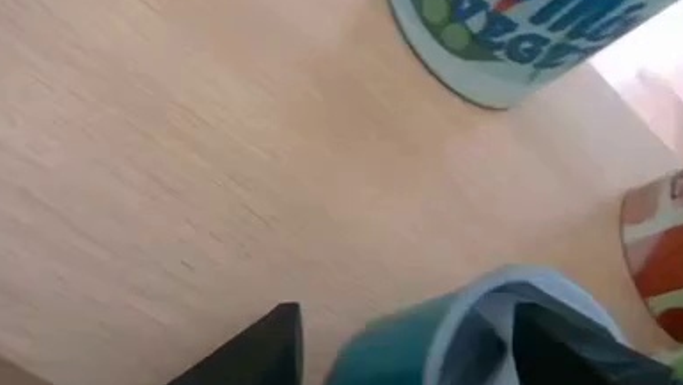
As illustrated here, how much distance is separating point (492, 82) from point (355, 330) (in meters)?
0.086

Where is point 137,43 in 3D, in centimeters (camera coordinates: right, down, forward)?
(-4.0, -2.9, 11.6)

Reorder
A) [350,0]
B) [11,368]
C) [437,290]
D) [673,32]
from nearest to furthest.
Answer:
[11,368]
[437,290]
[350,0]
[673,32]

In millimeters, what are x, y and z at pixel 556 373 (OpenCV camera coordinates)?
(33, 28, 85)

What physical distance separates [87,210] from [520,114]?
0.135 m

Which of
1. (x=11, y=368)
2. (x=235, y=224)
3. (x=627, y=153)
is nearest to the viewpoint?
(x=11, y=368)

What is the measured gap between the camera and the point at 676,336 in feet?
0.596

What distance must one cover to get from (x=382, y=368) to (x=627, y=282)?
0.401 feet

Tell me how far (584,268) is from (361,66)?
0.091 metres

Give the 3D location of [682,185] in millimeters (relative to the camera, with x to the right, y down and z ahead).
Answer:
(111, -2, 183)

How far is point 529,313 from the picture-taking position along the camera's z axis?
0.323 feet

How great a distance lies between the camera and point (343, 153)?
0.135m

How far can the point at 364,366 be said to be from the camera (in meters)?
0.101

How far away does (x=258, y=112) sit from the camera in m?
0.126

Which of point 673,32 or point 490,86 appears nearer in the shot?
point 490,86

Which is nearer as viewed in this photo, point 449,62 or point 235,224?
point 235,224

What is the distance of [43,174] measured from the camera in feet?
0.315

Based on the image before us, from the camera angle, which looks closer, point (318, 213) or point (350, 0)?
point (318, 213)

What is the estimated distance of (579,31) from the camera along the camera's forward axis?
146mm

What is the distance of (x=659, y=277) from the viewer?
179mm

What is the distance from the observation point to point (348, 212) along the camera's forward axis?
129mm

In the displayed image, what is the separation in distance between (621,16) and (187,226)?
11.5 cm

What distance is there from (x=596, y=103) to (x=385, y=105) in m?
0.109
